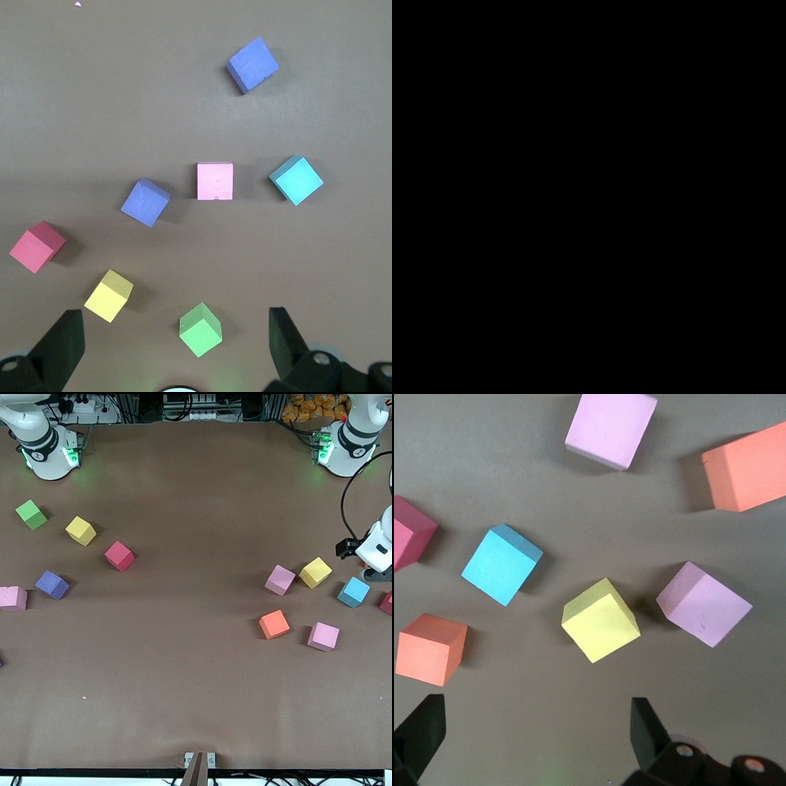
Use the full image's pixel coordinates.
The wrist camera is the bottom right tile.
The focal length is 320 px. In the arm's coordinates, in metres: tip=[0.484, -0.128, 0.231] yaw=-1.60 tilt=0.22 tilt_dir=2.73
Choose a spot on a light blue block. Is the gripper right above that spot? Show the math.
Light blue block: pixel (502, 564)
Going straight down, the gripper lands at: (565, 587)
Error right in the picture ≈ -0.062 m
Error up in the picture ≈ 0.042 m
Picture right, in the arm's axes = (cos(yaw), sin(yaw)) = (cos(-1.60), sin(-1.60)) = (-0.029, -1.000)
Picture up, in the arm's axes = (-sin(yaw), cos(yaw)) = (1.000, -0.029)
Move = error right × picture right + error up × picture up = -0.062 × (-0.029, -1.000) + 0.042 × (1.000, -0.029) = (0.044, 0.061) m
New position = tip + move = (0.484, -0.128) + (0.044, 0.061) = (0.528, -0.067) m
Length of the move = √(0.044² + 0.061²) = 0.075 m
Lined up (within 0.02 m)? 0.075 ≥ 0.02, so no
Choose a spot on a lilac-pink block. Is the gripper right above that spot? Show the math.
Lilac-pink block: pixel (703, 603)
Going straight down, the gripper lands at: (565, 587)
Error right in the picture ≈ 0.145 m
Error up in the picture ≈ 0.000 m
Picture right, in the arm's axes = (cos(yaw), sin(yaw)) = (cos(-1.60), sin(-1.60)) = (-0.029, -1.000)
Picture up, in the arm's axes = (-sin(yaw), cos(yaw)) = (1.000, -0.029)
Move = error right × picture right + error up × picture up = 0.145 × (-0.029, -1.000) + 0.000 × (1.000, -0.029) = (-0.004, -0.145) m
New position = tip + move = (0.484, -0.128) + (-0.004, -0.145) = (0.480, -0.273) m
Length of the move = √((-0.004)² + (-0.145)²) = 0.145 m
Lined up (within 0.02 m)? 0.145 ≥ 0.02, so no
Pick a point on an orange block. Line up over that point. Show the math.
Orange block: pixel (431, 649)
Going straight down, the gripper lands at: (565, 587)
Error right in the picture ≈ -0.156 m
Error up in the picture ≈ -0.061 m
Picture right, in the arm's axes = (cos(yaw), sin(yaw)) = (cos(-1.60), sin(-1.60)) = (-0.029, -1.000)
Picture up, in the arm's axes = (-sin(yaw), cos(yaw)) = (1.000, -0.029)
Move = error right × picture right + error up × picture up = -0.156 × (-0.029, -1.000) + (-0.061) × (1.000, -0.029) = (-0.056, 0.158) m
New position = tip + move = (0.484, -0.128) + (-0.056, 0.158) = (0.428, 0.030) m
Length of the move = √((-0.056)² + 0.158²) = 0.168 m
Lined up already (within 0.02 m)? 0.168 ≥ 0.02, so no
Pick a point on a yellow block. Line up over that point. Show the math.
Yellow block: pixel (600, 619)
Going straight down, the gripper lands at: (565, 587)
Error right in the picture ≈ 0.041 m
Error up in the picture ≈ -0.019 m
Picture right, in the arm's axes = (cos(yaw), sin(yaw)) = (cos(-1.60), sin(-1.60)) = (-0.029, -1.000)
Picture up, in the arm's axes = (-sin(yaw), cos(yaw)) = (1.000, -0.029)
Move = error right × picture right + error up × picture up = 0.041 × (-0.029, -1.000) + (-0.019) × (1.000, -0.029) = (-0.020, -0.040) m
New position = tip + move = (0.484, -0.128) + (-0.020, -0.040) = (0.464, -0.168) m
Length of the move = √((-0.020)² + (-0.040)²) = 0.045 m
Lined up already (within 0.02 m)? 0.045 ≥ 0.02, so no
